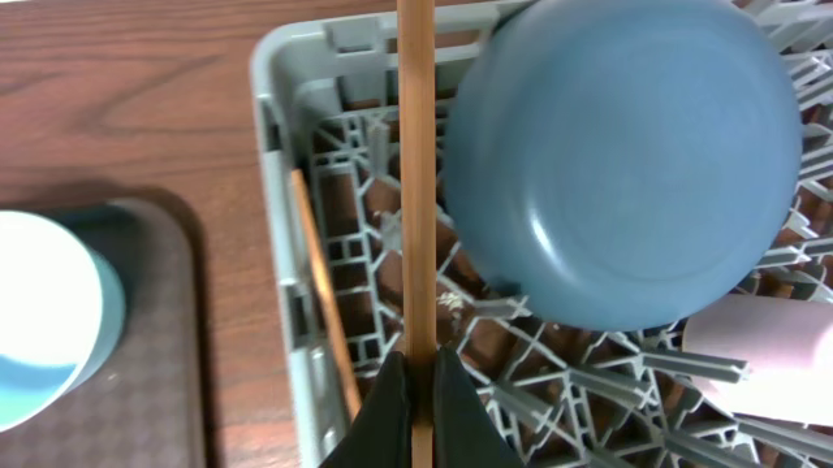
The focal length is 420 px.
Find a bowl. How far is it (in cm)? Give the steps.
Pixel: (622, 154)
Endpoints: (444, 165), (798, 165)
Span in pixels = 798 - 444 = 354 px
Actual span ≈ 18.2 cm
Depth = focal length × actual span / span in pixels = 420 × 18.2 / 354 = 21.6 cm
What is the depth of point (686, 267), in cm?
21.0
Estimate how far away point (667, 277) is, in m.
0.21
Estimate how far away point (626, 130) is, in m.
0.20
